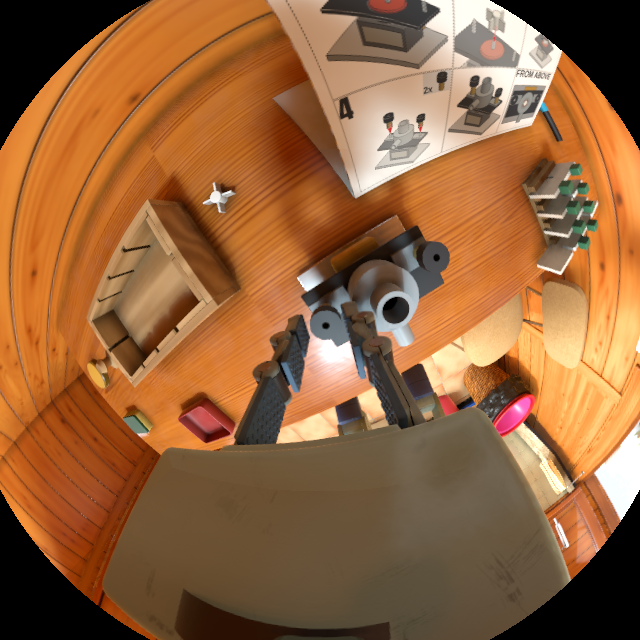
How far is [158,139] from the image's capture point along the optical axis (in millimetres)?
192

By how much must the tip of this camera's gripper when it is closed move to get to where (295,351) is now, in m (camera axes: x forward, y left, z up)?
(-0.030, 0.020, -0.011)

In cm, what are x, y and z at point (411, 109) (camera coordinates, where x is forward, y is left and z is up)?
(12.3, -8.6, 19.7)

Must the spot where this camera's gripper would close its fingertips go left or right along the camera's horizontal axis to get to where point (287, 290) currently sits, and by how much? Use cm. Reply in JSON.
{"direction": "left", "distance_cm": 4.7}

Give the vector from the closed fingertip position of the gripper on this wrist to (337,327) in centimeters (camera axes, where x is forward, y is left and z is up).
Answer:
(1.2, -1.1, 0.3)

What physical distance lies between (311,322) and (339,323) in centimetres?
2.3

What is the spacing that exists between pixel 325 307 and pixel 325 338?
2.6 cm

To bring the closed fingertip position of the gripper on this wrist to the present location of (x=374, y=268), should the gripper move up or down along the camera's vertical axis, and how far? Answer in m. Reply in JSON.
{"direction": "up", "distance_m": 0.051}

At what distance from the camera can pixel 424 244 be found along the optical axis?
0.160m

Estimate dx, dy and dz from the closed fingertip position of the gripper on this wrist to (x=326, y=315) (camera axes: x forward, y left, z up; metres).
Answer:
(0.008, -0.002, 0.013)

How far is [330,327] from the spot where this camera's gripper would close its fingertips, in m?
0.013

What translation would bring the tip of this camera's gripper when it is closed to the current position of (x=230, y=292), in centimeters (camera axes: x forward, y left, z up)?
(8.7, 11.6, 4.4)

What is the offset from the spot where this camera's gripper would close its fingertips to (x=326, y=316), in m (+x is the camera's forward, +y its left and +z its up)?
(0.008, -0.002, 0.012)

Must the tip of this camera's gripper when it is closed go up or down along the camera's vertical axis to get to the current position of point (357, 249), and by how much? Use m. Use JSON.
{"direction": "up", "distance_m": 0.084}

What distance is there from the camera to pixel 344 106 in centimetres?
11.0

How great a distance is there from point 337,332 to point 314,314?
0.025m

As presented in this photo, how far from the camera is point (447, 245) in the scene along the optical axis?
0.256m

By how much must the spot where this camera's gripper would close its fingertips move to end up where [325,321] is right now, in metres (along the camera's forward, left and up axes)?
(0.010, -0.001, 0.008)

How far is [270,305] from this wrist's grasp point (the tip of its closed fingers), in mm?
149

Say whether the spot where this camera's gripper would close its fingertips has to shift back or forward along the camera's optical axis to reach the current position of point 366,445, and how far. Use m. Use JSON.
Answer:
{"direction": "back", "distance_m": 0.130}
